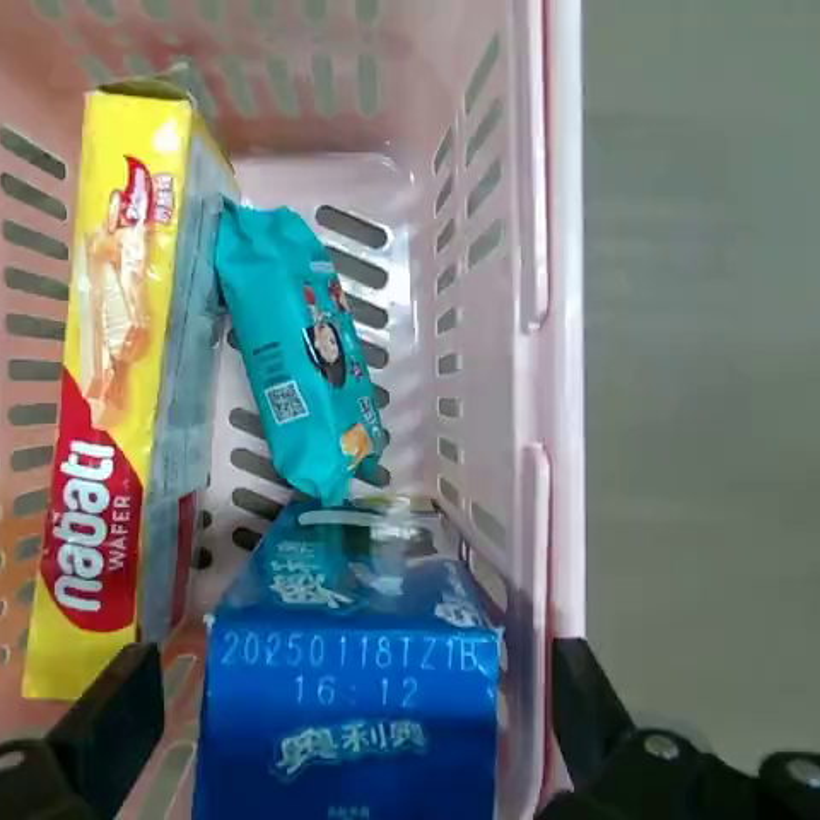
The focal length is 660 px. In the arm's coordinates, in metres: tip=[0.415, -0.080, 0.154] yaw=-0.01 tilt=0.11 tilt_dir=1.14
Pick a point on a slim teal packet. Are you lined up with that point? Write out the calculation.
Slim teal packet: at (303, 366)
Spot straight below the gripper: (362, 644)
Error right in the picture ≈ -0.024 m
Error up in the picture ≈ 0.071 m
Picture right, in the arm's axes = (cos(yaw), sin(yaw)) = (cos(-0.01), sin(-0.01)) = (1.000, -0.010)
Picture up, in the arm's axes = (-sin(yaw), cos(yaw)) = (0.010, 1.000)
Move = error right × picture right + error up × picture up = -0.024 × (1.000, -0.010) + 0.071 × (0.010, 1.000) = (-0.023, 0.071) m
Goal = tip + move = (0.415, -0.080) + (-0.023, 0.071) = (0.392, -0.009) m
Length of the move = √((-0.023)² + 0.071²) = 0.075 m
Lined up (within 0.02 m)? 0.075 ≥ 0.02, so no
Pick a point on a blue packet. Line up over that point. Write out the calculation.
Blue packet: at (349, 675)
Spot straight below the gripper: (362, 644)
Error right in the picture ≈ -0.002 m
Error up in the picture ≈ 0.004 m
Picture right, in the arm's axes = (cos(yaw), sin(yaw)) = (cos(-0.01), sin(-0.01)) = (1.000, -0.010)
Picture up, in the arm's axes = (-sin(yaw), cos(yaw)) = (0.010, 1.000)
Move = error right × picture right + error up × picture up = -0.002 × (1.000, -0.010) + 0.004 × (0.010, 1.000) = (-0.002, 0.004) m
Goal = tip + move = (0.415, -0.080) + (-0.002, 0.004) = (0.413, -0.076) m
Length of the move = √((-0.002)² + 0.004²) = 0.004 m
Already lined up (within 0.02 m)? 0.004 < 0.02, so yes
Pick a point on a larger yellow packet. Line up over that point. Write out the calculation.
Larger yellow packet: at (115, 378)
Spot straight below the gripper: (362, 644)
Error right in the picture ≈ -0.077 m
Error up in the picture ≈ 0.065 m
Picture right, in the arm's axes = (cos(yaw), sin(yaw)) = (cos(-0.01), sin(-0.01)) = (1.000, -0.010)
Picture up, in the arm's axes = (-sin(yaw), cos(yaw)) = (0.010, 1.000)
Move = error right × picture right + error up × picture up = -0.077 × (1.000, -0.010) + 0.065 × (0.010, 1.000) = (-0.076, 0.066) m
Goal = tip + move = (0.415, -0.080) + (-0.076, 0.066) = (0.339, -0.014) m
Length of the move = √((-0.076)² + 0.066²) = 0.101 m
Already lined up (within 0.02 m)? 0.101 ≥ 0.02, so no
